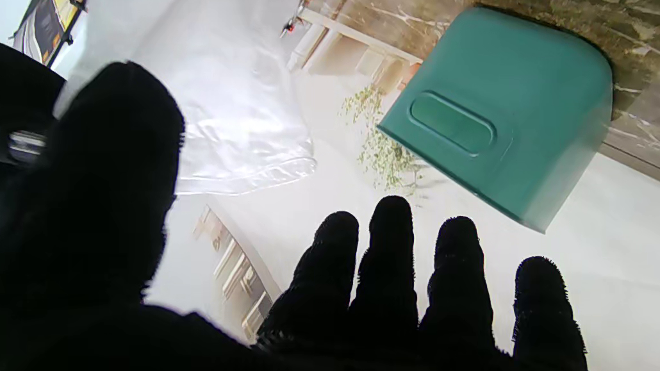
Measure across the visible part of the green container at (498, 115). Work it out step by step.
True size ≈ 14.1 cm
Edges: (458, 183), (560, 31)
Size in pixels = √((560 − 458)² + (183 − 31)²) = 183 px
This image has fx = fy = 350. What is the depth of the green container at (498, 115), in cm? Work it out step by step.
Depth = focal length × true size / size in pixels = 350 × 14.1 / 183 = 27.0 cm
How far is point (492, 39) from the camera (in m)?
0.29
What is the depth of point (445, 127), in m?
0.29
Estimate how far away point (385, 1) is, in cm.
48.3
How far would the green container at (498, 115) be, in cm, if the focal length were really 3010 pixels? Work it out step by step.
Depth = focal length × true size / size in pixels = 3010 × 14.1 / 183 = 231.9 cm
